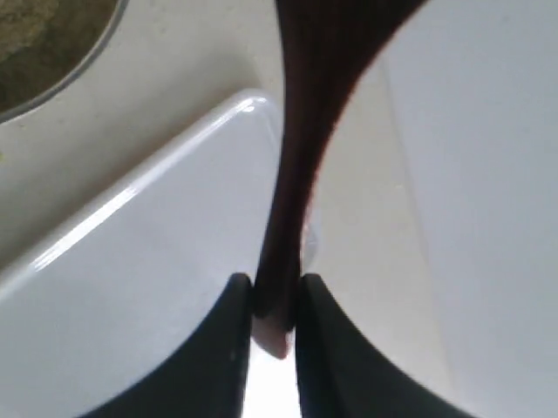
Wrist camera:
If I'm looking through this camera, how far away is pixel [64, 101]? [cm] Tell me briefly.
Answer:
Around 20.5 cm.
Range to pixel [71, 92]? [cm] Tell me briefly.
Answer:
I'd say 20.6 cm.
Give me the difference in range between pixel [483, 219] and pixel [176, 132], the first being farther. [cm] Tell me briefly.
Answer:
Approximately 22.7 cm.
